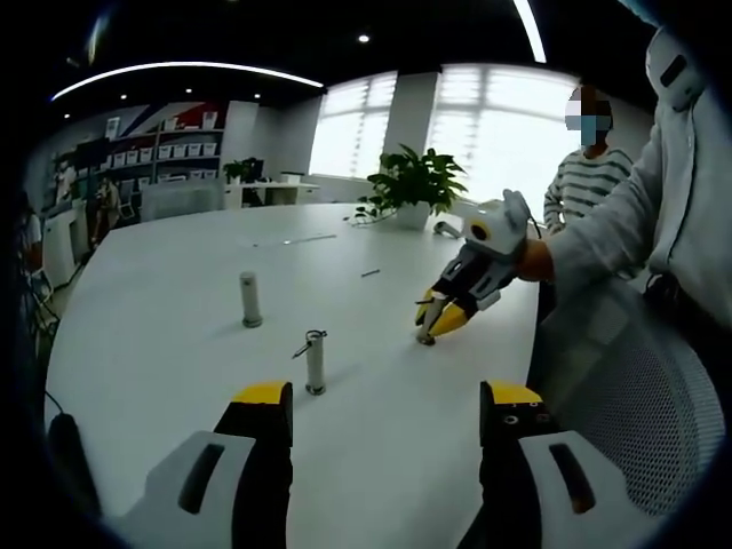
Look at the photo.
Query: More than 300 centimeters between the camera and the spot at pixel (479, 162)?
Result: no
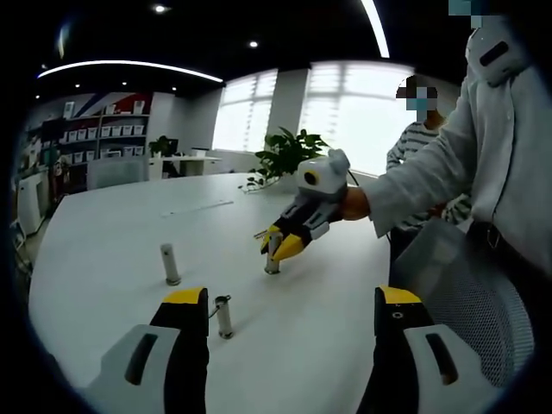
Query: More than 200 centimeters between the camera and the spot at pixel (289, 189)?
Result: no
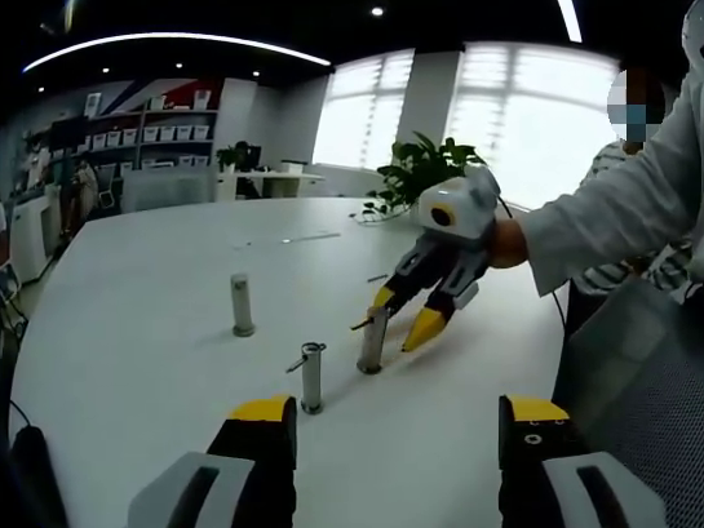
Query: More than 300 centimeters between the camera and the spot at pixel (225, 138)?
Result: yes
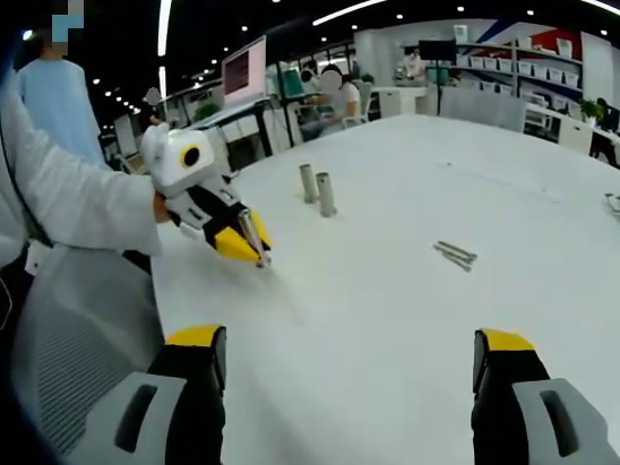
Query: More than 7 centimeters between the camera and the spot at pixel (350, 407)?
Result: yes
